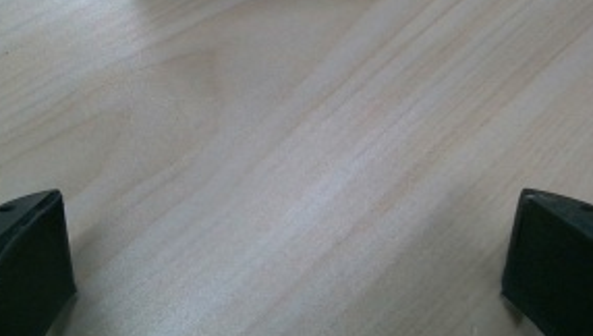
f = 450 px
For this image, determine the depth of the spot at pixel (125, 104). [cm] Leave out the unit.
11.4
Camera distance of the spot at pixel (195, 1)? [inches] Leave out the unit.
5.3
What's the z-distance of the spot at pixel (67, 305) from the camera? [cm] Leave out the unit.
8.9
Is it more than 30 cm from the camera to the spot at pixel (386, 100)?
no
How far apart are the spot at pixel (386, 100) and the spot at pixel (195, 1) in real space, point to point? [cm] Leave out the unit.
6.4
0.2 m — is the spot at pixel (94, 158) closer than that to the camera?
yes
